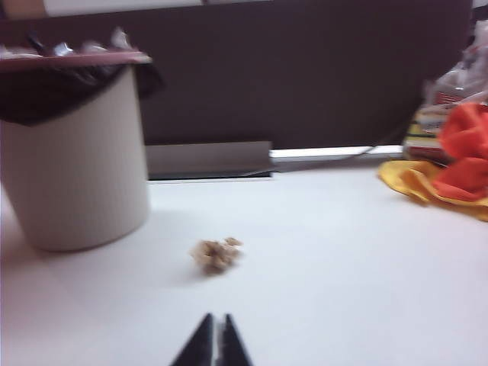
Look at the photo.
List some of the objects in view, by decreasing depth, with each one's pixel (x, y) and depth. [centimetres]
1. clear plastic bag: [469, 78]; 65.2 cm
2. yellow cloth: [413, 179]; 59.2 cm
3. red cloth: [463, 136]; 57.2 cm
4. white trash bin: [77, 179]; 45.7 cm
5. crumpled brown paper: [216, 255]; 43.7 cm
6. black trash bag: [33, 97]; 39.5 cm

